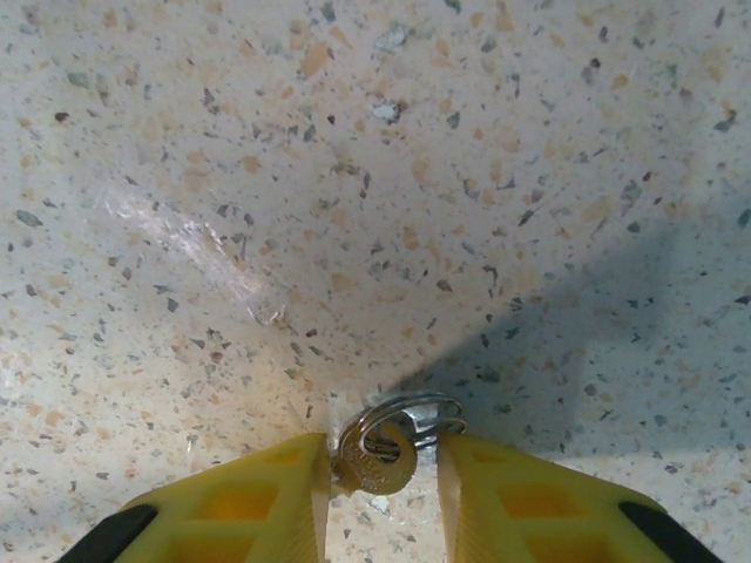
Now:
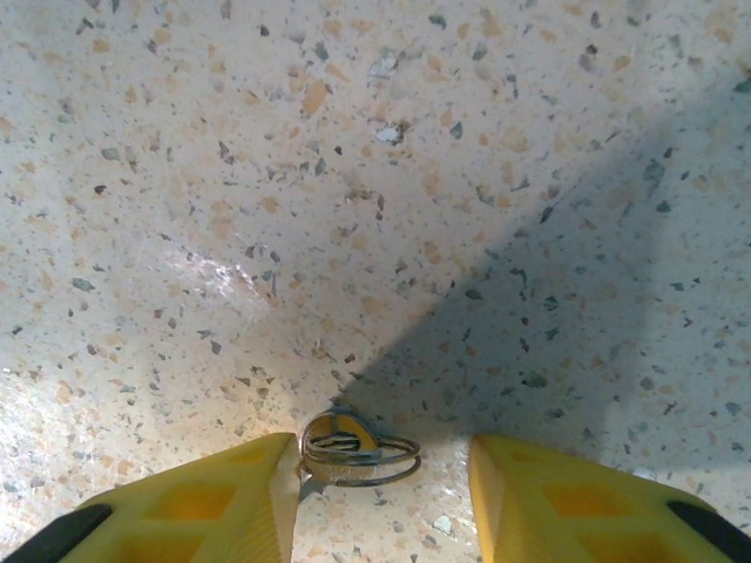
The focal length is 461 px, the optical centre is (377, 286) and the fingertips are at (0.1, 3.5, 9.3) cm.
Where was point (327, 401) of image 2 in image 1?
[283, 372]
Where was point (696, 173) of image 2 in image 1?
[668, 199]
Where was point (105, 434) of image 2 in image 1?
[36, 382]
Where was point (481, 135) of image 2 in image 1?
[477, 129]
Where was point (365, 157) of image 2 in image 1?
[358, 131]
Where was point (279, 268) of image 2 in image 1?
[252, 231]
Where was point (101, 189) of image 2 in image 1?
[63, 117]
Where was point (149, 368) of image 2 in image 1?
[95, 318]
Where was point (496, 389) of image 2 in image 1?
[451, 380]
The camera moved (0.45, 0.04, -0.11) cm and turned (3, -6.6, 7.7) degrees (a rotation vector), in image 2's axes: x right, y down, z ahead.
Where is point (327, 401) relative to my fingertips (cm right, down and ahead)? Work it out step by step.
In image 1: (283, 372)
Lens distortion: small
With the camera's turn undone = (283, 372) rotated by (-3, 6.6, -7.7) degrees = (350, 404)
Shift in x = 350 - 327 = 23 px
Pixels from centre = 350 - 377 = -27 px
Depth = (focal length * move right - pixels from centre * move ahead) / shift = (461 * 0.45 - (-27) * (-0.11)) / 23 = (207.45 - 2.97) / 23 = 204.48 / 23 = 8.9 cm
Right of the camera = (x - centre x) * depth / focal length = (327 - 377) * 8.9 / 461 = -1.0 cm
Down from the camera = (y - centre y) * depth / focal length = (401 - 286) * 8.9 / 461 = 2.2 cm
From the fingertips = (right, down, depth) - fingertips = (-1.0, 2.2, 8.9) - (0.1, 3.5, 9.3) = (-1.1, -1.3, -0.4) cm
Between the fingers? maybe
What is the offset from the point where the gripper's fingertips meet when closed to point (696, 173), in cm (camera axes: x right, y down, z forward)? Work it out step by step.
In image 1: (668, 199)
Lens distortion: small
With the camera's turn undone = (668, 199) rotated by (-3, 6.6, -7.7) degrees = (730, 173)
Shift in x = 730 - 696 = 34 px
Pixels from centre = 730 - 377 = 353 px
Depth = (focal length * move right - pixels from centre * move ahead) / shift = (461 * 0.45 - 353 * (-0.11)) / 34 = (207.45 - (-38.83)) / 34 = 246.28 / 34 = 7.2 cm
Right of the camera = (x - centre x) * depth / focal length = (696 - 377) * 7.2 / 461 = 5.0 cm
Down from the camera = (y - centre y) * depth / focal length = (173 - 286) * 7.2 / 461 = -1.8 cm
From the fingertips = (right, down, depth) - fingertips = (5.0, -1.8, 7.2) - (0.1, 3.5, 9.3) = (4.9, -5.3, -2.1) cm
Between the fingers? no
